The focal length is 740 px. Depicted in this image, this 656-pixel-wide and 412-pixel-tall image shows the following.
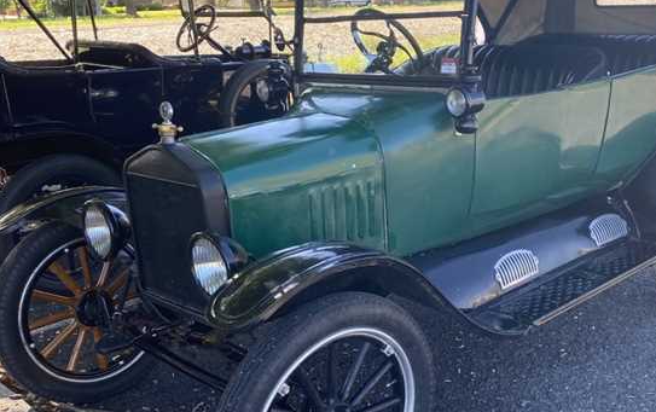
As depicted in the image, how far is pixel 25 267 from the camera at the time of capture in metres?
3.21

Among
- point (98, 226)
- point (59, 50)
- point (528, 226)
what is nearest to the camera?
point (98, 226)

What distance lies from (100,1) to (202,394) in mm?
4247

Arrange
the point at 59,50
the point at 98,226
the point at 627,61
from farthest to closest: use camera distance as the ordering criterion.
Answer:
the point at 59,50 → the point at 627,61 → the point at 98,226

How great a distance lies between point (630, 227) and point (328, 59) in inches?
74.3

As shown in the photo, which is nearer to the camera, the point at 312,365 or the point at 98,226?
the point at 312,365

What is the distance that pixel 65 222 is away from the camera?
10.7ft

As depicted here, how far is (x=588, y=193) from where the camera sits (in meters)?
3.95

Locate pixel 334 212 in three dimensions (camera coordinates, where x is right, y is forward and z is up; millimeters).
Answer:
(26, 2859, -24)

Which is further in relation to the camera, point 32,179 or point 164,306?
point 32,179

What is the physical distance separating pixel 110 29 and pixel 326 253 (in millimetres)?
17856

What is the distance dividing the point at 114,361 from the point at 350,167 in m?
1.44

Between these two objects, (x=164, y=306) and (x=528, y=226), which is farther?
(x=528, y=226)

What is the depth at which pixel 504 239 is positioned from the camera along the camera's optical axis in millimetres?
3440

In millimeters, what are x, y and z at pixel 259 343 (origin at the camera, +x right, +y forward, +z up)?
(-205, 2237, -415)

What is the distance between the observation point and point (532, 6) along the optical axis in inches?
180

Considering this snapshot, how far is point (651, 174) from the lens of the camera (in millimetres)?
3981

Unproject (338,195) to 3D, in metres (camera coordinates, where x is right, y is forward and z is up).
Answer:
(0.04, 2.86, 0.04)

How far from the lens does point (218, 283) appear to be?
2.51 meters

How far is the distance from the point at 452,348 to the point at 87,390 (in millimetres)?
1718

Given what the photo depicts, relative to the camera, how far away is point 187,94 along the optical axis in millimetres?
5816

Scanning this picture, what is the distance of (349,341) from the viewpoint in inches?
97.0

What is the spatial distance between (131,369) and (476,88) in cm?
198
